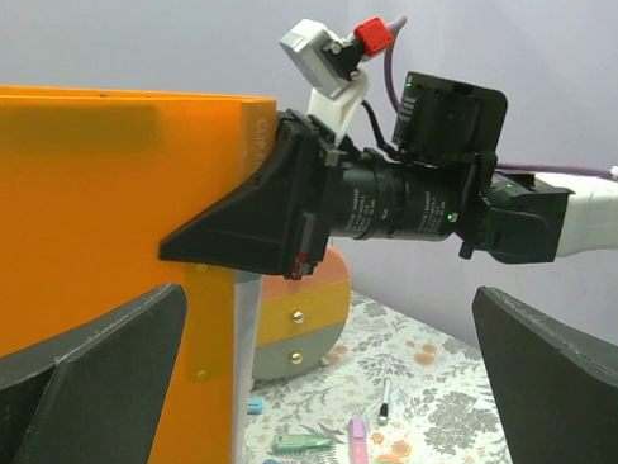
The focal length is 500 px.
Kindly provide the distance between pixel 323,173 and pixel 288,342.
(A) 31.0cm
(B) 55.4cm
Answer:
B
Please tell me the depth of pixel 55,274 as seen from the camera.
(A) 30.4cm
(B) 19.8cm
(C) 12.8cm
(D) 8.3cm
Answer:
A
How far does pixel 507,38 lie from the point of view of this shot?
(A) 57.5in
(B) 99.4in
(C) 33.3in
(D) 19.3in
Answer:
C
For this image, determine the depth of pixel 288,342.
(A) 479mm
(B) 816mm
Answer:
B
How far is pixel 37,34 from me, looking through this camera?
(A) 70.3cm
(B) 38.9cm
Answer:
A
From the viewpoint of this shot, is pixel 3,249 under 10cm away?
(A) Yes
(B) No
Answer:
B
